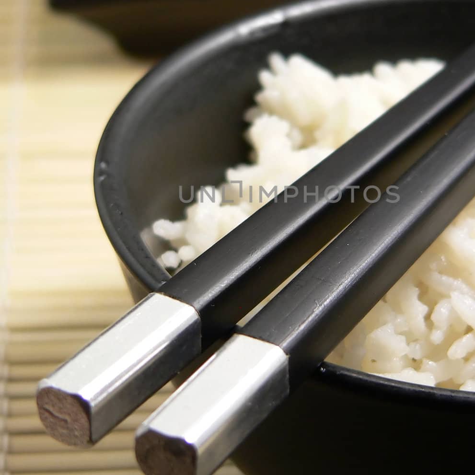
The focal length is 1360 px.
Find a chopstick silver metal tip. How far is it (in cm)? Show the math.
Location: (119, 370)
Edge pixels: (47, 431), (192, 308)
Size in pixels = √((192 - 47)² + (431 - 308)²) = 190 px
Actual size ≈ 2.3 cm
Depth = focal length · actual size / size in pixels = 1360 · 2.3 / 190 = 16.5 cm
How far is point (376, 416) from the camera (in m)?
0.17
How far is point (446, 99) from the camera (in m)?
0.20
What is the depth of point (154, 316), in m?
0.17
